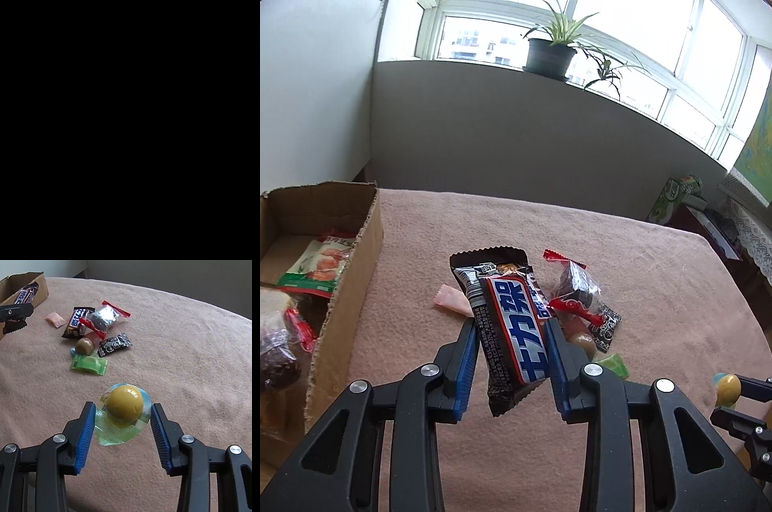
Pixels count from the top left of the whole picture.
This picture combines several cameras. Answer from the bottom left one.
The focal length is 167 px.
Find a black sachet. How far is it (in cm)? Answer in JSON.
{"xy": [115, 345], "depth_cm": 23.6}
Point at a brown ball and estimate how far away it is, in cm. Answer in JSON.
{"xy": [85, 346], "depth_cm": 22.6}
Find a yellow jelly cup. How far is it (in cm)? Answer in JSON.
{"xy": [124, 403], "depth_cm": 10.5}
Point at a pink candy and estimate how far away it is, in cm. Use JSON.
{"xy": [55, 319], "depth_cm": 28.7}
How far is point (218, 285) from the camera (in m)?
0.607
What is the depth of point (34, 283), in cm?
19.6
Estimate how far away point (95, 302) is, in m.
0.322
